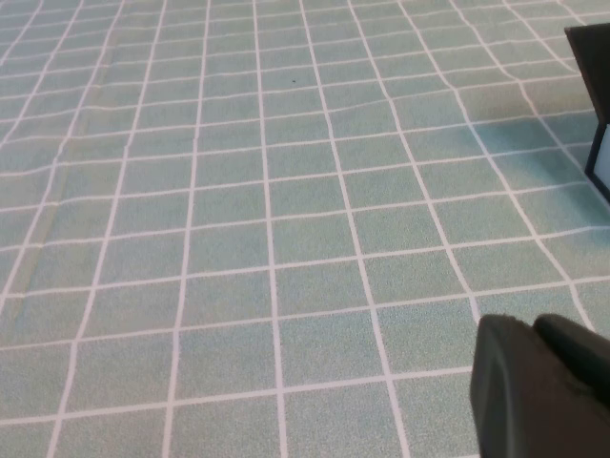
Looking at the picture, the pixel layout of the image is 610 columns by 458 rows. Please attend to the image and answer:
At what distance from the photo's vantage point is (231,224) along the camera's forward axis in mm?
340

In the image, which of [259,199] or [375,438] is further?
[259,199]

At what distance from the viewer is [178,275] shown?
31.1 centimetres

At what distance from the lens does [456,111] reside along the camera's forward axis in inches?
16.36

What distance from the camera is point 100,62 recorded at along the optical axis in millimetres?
519

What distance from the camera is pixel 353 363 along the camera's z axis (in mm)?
261

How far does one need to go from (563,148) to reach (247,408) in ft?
0.858

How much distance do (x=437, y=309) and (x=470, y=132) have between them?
163 millimetres

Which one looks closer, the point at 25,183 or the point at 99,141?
the point at 25,183

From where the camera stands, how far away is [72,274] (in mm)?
318

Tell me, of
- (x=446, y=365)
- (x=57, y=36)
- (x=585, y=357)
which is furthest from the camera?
(x=57, y=36)

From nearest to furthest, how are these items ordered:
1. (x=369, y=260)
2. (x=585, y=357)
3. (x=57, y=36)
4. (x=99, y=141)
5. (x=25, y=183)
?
(x=585, y=357)
(x=369, y=260)
(x=25, y=183)
(x=99, y=141)
(x=57, y=36)

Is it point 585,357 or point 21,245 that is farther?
point 21,245

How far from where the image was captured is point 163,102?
45.6 cm

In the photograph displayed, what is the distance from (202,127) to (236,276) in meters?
0.161

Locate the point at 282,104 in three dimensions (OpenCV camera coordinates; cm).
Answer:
(-1.5, -10.5, 44.1)

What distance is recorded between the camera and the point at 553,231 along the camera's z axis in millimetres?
315

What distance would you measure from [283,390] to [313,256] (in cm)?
8.5

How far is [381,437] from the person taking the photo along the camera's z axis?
0.233 metres

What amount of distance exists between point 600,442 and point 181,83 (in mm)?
460

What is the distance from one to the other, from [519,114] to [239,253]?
0.226m

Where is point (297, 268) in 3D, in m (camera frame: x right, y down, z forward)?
(-0.002, 0.014, 0.308)

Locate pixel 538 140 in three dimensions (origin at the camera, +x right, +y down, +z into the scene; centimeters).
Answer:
(15.4, -6.6, 38.0)
